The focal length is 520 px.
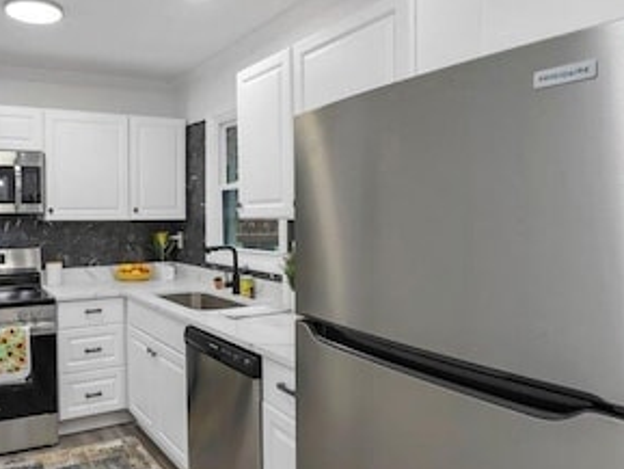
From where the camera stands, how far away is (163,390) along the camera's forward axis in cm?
278

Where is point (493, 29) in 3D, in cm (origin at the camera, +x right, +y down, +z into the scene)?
(57, -70, 198)

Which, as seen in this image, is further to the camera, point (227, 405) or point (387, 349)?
point (227, 405)

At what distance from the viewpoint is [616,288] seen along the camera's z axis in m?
0.91

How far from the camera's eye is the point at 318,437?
4.54 ft

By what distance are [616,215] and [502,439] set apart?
0.42m

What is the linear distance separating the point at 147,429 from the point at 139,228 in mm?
1596

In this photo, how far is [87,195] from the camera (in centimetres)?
340

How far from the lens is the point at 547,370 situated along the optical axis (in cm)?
98

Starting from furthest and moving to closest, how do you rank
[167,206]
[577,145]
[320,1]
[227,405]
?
[167,206] → [320,1] → [227,405] → [577,145]

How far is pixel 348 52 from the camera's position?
6.52ft

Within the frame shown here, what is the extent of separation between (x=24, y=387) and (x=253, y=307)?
1.42 meters

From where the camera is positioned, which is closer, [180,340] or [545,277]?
[545,277]

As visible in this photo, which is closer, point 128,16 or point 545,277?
point 545,277

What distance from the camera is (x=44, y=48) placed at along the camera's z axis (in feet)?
9.75

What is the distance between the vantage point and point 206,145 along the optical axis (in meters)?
3.67

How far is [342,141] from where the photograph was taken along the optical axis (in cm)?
128

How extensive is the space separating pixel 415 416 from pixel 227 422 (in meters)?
1.24

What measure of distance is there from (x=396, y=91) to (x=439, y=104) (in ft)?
0.37

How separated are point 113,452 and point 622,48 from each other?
297 centimetres

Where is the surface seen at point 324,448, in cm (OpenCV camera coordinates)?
(1, 53, 136)

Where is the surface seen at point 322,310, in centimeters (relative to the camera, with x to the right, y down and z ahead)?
(0, 19, 135)

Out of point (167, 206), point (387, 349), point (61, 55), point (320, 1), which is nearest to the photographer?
point (387, 349)
